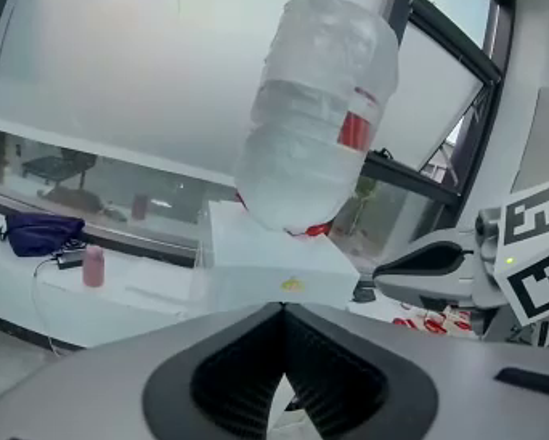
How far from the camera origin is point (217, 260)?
1.252ft

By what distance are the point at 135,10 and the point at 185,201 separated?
0.82 metres

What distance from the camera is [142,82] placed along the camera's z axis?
788 mm

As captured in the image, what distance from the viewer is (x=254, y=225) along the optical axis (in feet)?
1.68

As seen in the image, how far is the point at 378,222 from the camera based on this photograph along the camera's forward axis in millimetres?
1429

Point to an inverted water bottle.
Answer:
[317,101]

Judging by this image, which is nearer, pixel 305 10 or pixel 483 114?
pixel 305 10

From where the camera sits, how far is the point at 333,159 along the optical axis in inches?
15.40

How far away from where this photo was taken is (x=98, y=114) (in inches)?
31.52

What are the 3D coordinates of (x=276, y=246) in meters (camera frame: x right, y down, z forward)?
(0.004, 0.050, 0.459)

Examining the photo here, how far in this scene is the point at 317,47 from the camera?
0.33 meters

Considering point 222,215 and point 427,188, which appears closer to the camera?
point 222,215

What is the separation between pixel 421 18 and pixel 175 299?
5.415ft

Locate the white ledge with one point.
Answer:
(156, 296)

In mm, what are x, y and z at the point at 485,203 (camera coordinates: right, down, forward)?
(1237, -61, 1140)

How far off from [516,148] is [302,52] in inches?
57.93

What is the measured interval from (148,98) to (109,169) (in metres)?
0.36

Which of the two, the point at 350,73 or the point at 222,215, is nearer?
the point at 350,73

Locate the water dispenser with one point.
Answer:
(280,252)

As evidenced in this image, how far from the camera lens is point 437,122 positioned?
1.19m
